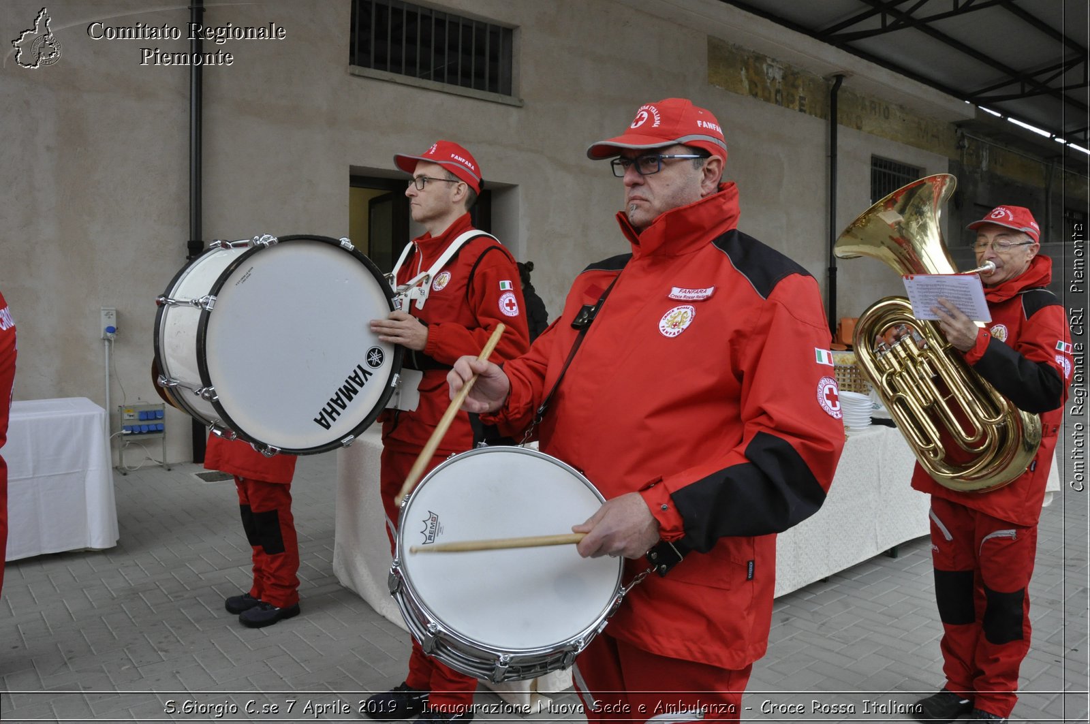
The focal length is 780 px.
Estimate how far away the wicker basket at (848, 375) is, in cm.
586.3
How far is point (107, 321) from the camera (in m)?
6.754
